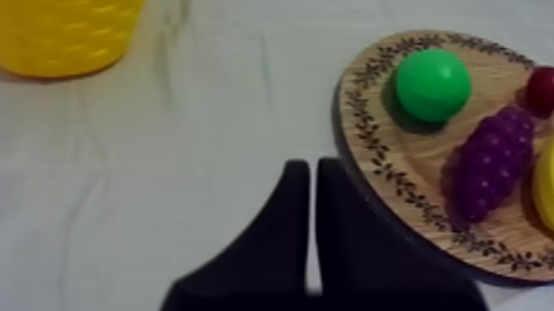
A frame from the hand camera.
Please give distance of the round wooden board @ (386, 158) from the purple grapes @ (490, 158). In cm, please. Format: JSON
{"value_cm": 9}
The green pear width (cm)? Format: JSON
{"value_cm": 7}
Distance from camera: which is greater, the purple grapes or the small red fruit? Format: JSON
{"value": "small red fruit"}
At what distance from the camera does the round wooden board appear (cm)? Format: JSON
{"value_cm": 39}
